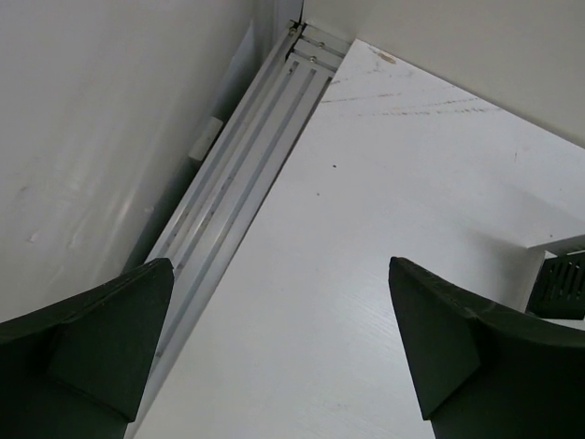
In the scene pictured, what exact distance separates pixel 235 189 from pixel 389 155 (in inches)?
8.81

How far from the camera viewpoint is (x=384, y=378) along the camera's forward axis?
44.4 cm

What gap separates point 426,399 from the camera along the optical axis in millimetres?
109

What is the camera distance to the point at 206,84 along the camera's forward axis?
0.552 meters

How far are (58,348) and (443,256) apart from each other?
48.4 cm

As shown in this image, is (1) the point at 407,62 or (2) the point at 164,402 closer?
(2) the point at 164,402

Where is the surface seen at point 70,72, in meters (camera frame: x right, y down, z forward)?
(-0.165, -0.109, 0.270)

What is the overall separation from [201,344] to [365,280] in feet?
0.723

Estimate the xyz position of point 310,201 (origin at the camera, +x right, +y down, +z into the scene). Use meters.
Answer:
(0.025, -0.025, 0.496)

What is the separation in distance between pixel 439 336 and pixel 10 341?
9.9 cm

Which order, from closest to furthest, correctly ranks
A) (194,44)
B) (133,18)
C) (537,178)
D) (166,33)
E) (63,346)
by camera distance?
(63,346) → (133,18) → (166,33) → (194,44) → (537,178)

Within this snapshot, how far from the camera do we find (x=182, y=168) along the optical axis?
58.8cm

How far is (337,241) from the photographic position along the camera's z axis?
0.485 meters

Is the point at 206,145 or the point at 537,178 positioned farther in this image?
the point at 206,145

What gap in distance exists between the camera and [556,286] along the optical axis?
0.426m

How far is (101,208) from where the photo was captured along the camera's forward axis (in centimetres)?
39.2

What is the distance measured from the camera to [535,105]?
0.526 metres

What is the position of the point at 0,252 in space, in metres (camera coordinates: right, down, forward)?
(-0.220, 0.025, 0.272)

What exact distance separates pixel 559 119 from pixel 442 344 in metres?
0.583

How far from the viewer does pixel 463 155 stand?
1.743 feet

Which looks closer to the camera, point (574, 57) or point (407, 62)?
point (574, 57)

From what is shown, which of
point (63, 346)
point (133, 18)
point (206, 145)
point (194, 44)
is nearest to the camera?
point (63, 346)

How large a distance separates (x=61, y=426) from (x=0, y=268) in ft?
0.864
